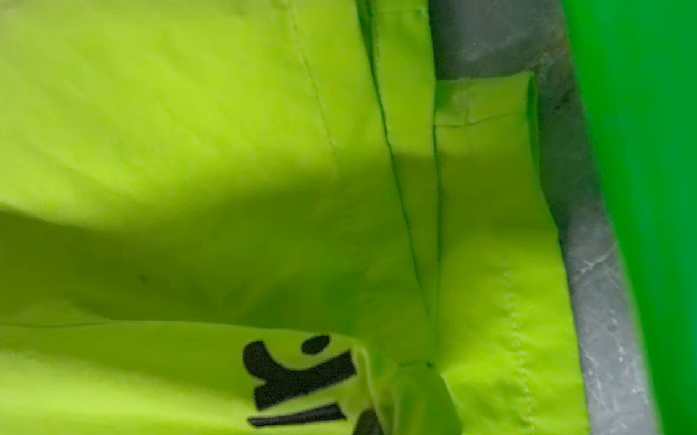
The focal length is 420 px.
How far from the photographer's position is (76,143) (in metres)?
0.14

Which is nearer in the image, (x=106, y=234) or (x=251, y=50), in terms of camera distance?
(x=251, y=50)

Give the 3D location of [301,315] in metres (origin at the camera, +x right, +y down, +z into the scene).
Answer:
(-0.017, 0.033, 0.157)

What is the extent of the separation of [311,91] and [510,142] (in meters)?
0.06

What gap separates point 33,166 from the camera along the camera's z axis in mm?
153

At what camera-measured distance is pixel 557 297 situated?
0.13 metres

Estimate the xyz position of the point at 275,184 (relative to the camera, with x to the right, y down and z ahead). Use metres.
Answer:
(-0.024, -0.011, 0.145)

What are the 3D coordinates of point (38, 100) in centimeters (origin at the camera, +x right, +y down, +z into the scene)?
(-9.8, -3.6, 14.4)

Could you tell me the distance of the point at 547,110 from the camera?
12.5cm

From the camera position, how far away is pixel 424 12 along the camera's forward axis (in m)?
0.12

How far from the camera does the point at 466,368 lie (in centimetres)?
14.4

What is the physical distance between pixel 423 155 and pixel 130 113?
0.09 metres

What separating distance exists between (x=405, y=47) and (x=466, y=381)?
10.8 cm

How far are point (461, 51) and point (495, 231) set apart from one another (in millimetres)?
57

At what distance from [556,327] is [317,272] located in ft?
0.28

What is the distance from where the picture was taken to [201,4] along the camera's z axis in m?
0.12

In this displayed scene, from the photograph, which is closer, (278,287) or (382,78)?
(382,78)

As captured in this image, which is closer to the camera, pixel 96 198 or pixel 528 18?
pixel 528 18

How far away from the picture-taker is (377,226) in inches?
5.64

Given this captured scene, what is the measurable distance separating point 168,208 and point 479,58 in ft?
0.38

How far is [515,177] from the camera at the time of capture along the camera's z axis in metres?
0.12
